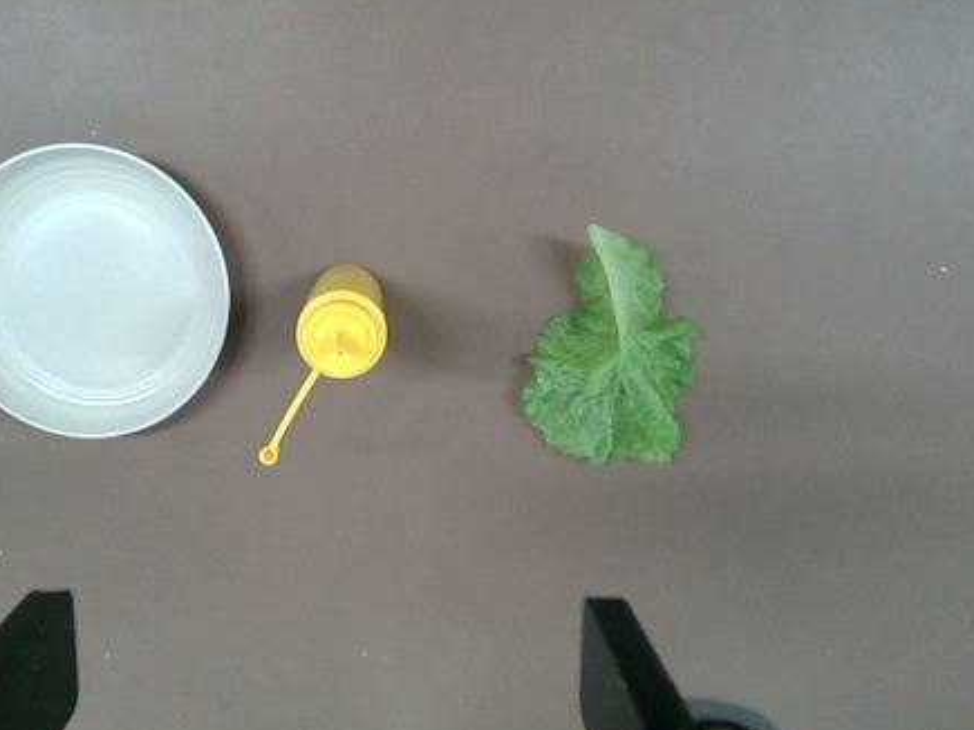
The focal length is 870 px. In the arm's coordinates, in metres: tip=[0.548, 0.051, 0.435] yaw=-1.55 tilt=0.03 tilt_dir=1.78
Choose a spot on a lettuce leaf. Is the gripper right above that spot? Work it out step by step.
Lettuce leaf: at (614, 366)
Where the gripper would land: (384, 348)
Error right in the image ≈ 0.148 m
Error up in the image ≈ -0.035 m
Image right, in the arm's axes = (cos(yaw), sin(yaw)) = (cos(-1.55), sin(-1.55)) = (0.021, -1.000)
Image up, in the arm's axes = (-sin(yaw), cos(yaw)) = (1.000, 0.021)
Move = error right × image right + error up × image up = 0.148 × (0.021, -1.000) + (-0.035) × (1.000, 0.021) = (-0.032, -0.149) m
Goal = tip + move = (0.548, 0.051) + (-0.032, -0.149) = (0.516, -0.098) m
Length of the move = √((-0.032)² + (-0.149)²) = 0.152 m
Lined up (within 0.02 m)? 0.152 ≥ 0.02, so no
